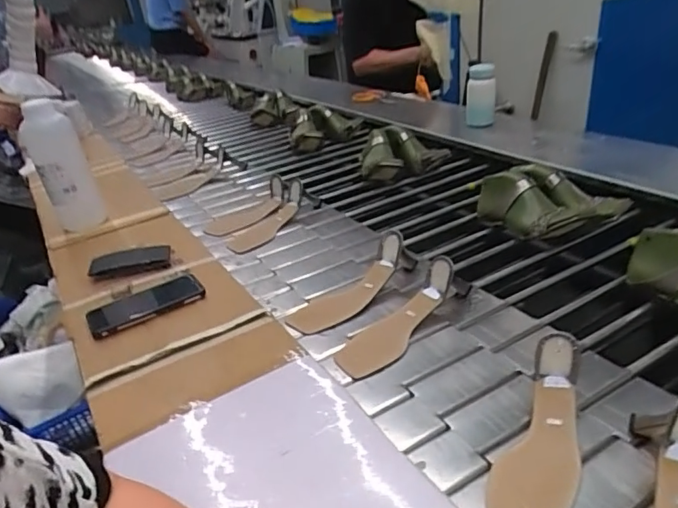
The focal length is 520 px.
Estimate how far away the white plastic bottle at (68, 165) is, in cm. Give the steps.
Opposite edges: (30, 99), (94, 229)
Actual size ≈ 28.4 cm
Size in pixels = √((94 - 30)² + (229 - 99)²) = 145 px
Distance from the camera = focal length × actual size / size in pixels = 520 × 28.4 / 145 = 101.8 cm
